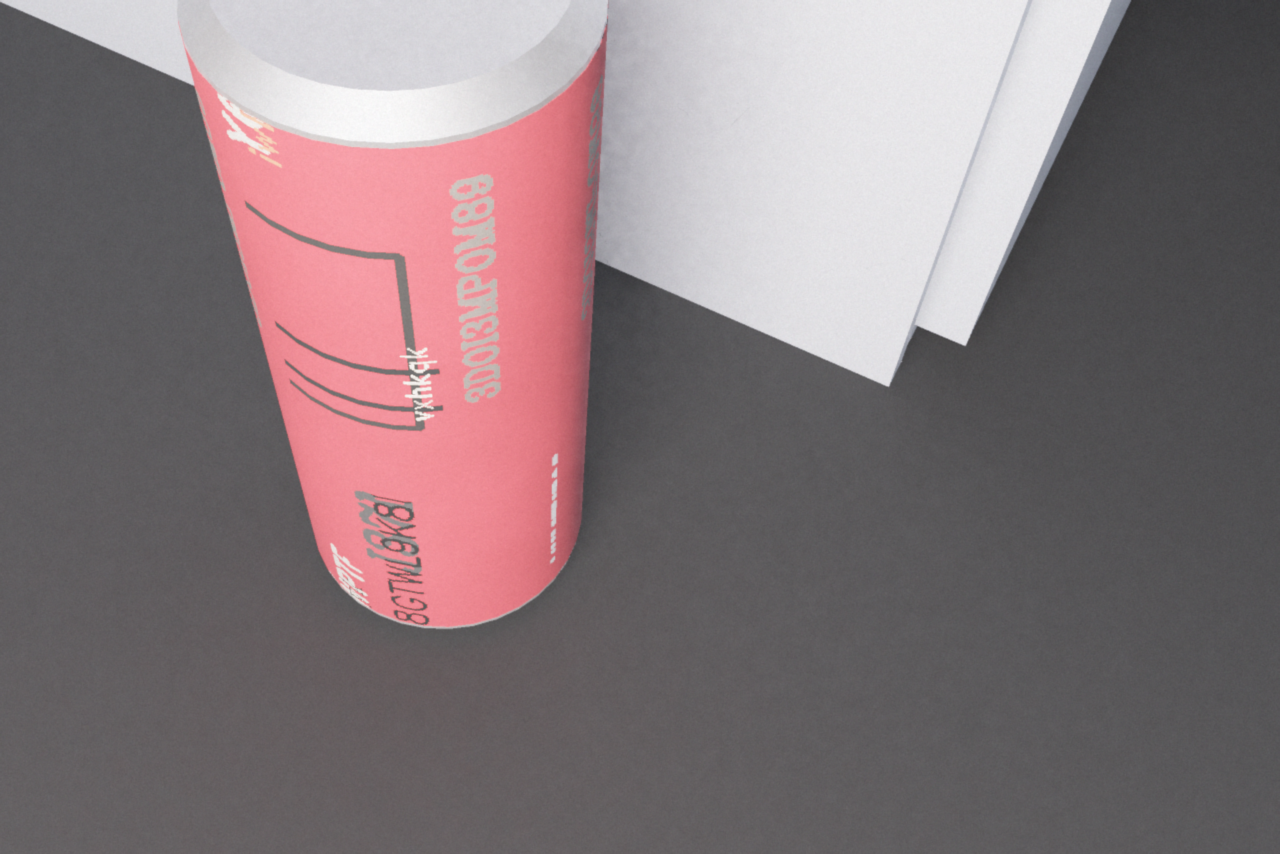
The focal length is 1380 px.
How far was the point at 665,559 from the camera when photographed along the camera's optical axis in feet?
0.909

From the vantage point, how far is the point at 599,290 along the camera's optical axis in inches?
12.41

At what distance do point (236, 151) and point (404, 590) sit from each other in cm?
10.3

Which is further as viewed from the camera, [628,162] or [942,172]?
[628,162]

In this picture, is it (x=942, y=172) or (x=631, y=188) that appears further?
(x=631, y=188)

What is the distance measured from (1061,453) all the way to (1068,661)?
0.049 meters

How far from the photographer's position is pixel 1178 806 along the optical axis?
25.5 cm

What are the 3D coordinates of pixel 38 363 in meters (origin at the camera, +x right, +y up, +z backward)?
(-0.128, 0.014, -0.294)

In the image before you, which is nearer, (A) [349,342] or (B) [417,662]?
(A) [349,342]

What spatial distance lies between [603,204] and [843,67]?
0.075m

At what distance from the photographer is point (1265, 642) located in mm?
275

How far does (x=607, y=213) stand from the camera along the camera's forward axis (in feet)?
1.004

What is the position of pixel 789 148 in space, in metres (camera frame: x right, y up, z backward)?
(0.029, 0.054, -0.266)

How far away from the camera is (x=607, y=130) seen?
0.939 ft

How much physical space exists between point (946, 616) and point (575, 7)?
15.5cm

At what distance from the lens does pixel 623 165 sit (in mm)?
292

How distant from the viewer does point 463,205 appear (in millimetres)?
168
